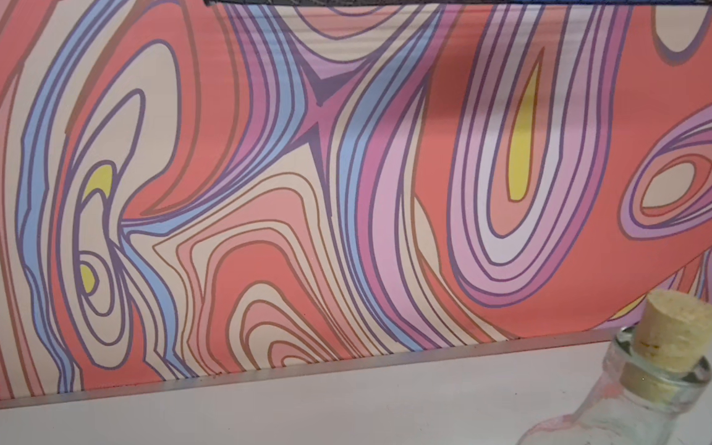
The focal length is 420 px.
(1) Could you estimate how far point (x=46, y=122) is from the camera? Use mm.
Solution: About 344 mm from the camera.
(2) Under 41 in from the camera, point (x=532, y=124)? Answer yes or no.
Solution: Yes
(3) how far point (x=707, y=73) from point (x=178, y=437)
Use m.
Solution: It comes to 0.662 m.
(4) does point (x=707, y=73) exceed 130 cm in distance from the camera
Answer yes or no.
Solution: No
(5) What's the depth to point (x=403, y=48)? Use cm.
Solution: It's roughly 41.1 cm from the lens.
